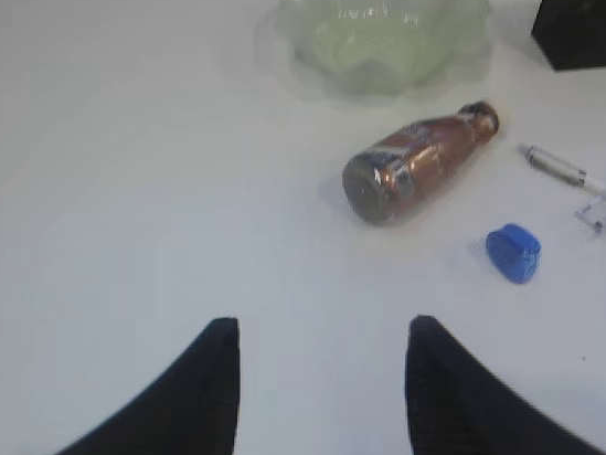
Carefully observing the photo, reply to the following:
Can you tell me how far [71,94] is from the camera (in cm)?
55.8

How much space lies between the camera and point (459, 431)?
83 mm

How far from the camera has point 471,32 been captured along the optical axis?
53.9cm

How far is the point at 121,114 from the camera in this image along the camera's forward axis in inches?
21.15

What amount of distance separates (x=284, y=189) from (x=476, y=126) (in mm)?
172

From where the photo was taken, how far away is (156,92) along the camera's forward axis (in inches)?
21.97

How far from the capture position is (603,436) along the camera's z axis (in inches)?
13.35

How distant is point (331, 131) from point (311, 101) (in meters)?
0.049

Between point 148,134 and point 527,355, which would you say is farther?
point 148,134

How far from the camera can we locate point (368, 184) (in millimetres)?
413

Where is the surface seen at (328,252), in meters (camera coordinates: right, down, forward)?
(0.020, 0.020, 0.429)

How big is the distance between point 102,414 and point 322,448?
0.466 ft

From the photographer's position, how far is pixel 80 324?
395mm

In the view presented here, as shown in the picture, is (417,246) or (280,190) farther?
(280,190)

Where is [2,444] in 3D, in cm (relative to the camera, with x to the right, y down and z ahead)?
(-18.5, 13.4, 34.5)

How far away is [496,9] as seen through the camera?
0.639 meters

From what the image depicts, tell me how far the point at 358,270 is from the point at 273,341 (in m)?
0.087

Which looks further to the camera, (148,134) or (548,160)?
(148,134)

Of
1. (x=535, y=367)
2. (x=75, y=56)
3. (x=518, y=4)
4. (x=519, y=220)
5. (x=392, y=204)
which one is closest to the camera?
(x=535, y=367)

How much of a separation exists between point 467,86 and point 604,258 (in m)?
0.224

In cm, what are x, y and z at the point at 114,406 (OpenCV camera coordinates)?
(-12.1, 11.5, 35.7)

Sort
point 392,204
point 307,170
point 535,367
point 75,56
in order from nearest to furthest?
point 535,367 → point 392,204 → point 307,170 → point 75,56
